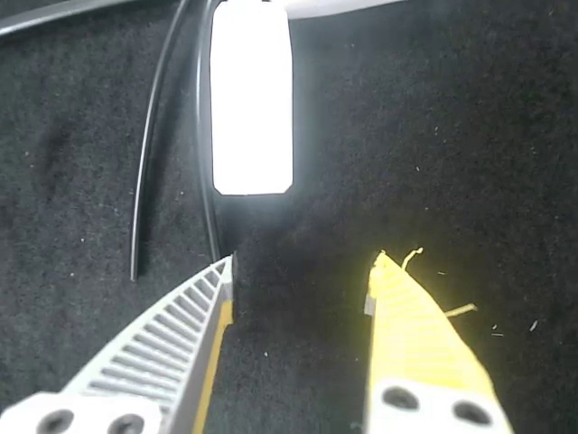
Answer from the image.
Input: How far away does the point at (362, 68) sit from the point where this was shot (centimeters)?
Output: 13.4
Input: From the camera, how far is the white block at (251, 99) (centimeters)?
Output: 10.6
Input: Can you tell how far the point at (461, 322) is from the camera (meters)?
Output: 0.143
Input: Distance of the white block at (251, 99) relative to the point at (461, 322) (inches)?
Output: 4.1
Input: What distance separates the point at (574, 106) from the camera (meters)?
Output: 0.135
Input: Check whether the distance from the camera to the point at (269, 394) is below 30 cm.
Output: yes
